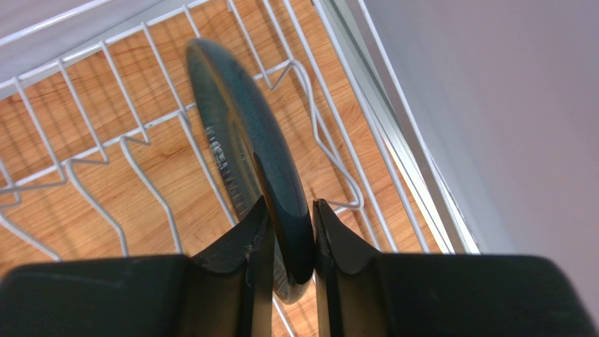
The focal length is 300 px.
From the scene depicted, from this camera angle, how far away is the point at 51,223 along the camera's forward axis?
8.48 inches

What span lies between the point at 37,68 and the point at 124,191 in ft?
0.333

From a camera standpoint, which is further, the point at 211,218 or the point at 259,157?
the point at 211,218

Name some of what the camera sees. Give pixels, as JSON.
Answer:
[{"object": "teal plate", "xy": [243, 133]}]

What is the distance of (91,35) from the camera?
0.208 metres

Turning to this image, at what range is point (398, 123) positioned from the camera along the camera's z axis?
9.38 inches

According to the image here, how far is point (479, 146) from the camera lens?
0.206 m

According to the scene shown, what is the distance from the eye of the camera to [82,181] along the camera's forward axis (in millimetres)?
216

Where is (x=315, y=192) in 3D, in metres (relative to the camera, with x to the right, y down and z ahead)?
(0.015, 0.019, 0.234)

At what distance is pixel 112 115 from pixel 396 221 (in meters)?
0.229

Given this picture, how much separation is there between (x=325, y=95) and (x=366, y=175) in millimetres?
69

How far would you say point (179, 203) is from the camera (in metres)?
0.224

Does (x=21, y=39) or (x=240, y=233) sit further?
(x=21, y=39)

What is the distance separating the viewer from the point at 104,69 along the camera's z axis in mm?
213

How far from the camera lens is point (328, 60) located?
230 mm

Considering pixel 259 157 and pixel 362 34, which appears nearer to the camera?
pixel 259 157

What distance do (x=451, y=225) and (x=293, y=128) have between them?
15.2cm

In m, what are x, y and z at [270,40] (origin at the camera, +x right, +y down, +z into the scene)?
(-0.019, -0.094, 0.224)
